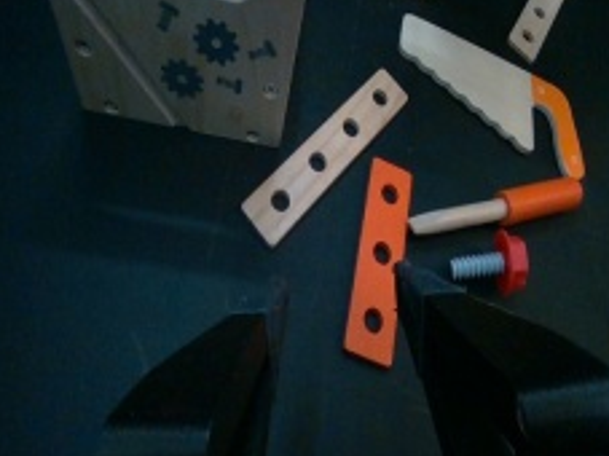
Question: If the column index for the orange handle near <564, 127> were accidentally copied from the long pale wooden strip near <325, 156>, would it be too small or too large, with columns numbered left to right?
Answer: too small

Question: Which way should the wrist shift in the image, left or right, to go from hovering above the orange handle near <564, 127> to hovering above the long pale wooden strip near <325, 156>?
Answer: left

